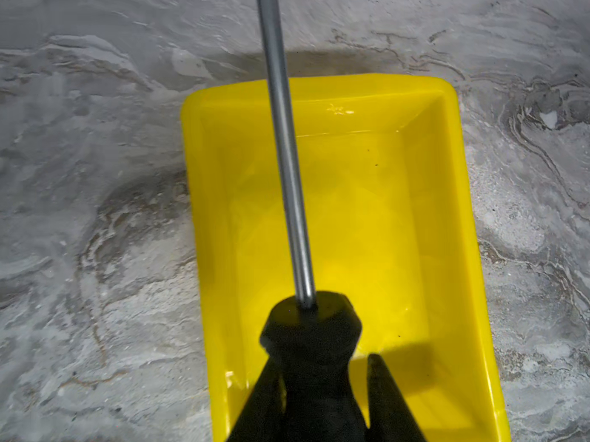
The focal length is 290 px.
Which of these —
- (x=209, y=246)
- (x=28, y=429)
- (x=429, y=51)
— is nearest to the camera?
(x=209, y=246)

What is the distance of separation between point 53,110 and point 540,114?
445 mm

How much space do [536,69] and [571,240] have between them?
17.2 centimetres

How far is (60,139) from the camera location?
24.6cm

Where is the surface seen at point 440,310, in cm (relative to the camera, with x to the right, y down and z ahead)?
(11.7, 6.6, 21.5)

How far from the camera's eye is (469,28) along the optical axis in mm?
267

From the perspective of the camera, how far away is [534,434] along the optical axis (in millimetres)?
245

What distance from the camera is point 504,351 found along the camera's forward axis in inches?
9.79

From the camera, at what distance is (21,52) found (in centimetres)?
24.9

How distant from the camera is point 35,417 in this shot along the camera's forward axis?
0.762 feet

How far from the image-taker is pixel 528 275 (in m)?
0.254

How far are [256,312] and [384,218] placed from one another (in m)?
0.131

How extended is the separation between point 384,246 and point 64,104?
11.03 inches

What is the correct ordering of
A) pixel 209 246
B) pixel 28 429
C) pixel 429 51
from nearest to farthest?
pixel 209 246 → pixel 28 429 → pixel 429 51

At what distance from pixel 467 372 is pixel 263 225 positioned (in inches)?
7.21

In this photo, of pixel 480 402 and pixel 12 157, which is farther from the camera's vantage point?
pixel 12 157

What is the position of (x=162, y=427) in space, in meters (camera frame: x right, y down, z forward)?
(-0.097, 0.145, 0.234)

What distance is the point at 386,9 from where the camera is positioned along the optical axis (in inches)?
10.42

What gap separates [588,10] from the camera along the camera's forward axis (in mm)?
275

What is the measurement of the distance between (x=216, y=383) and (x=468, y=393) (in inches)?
6.68

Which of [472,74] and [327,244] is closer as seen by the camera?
[327,244]

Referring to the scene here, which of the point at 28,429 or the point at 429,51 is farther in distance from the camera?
the point at 429,51

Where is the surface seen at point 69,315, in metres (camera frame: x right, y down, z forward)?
(-0.164, 0.065, 0.237)
